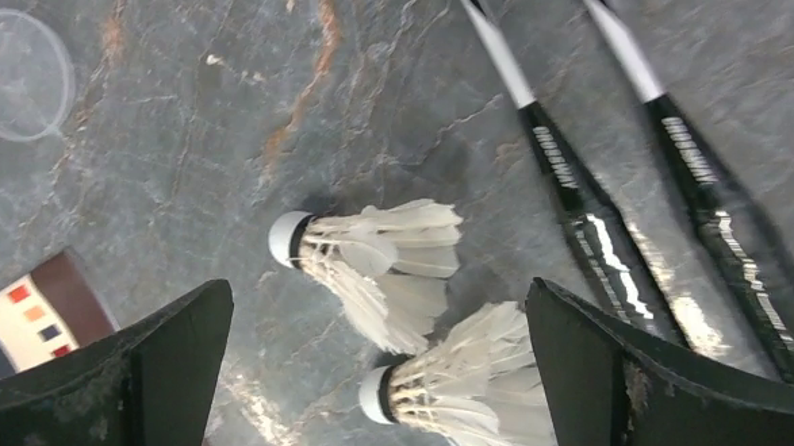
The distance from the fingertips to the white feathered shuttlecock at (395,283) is 3.7 inches.
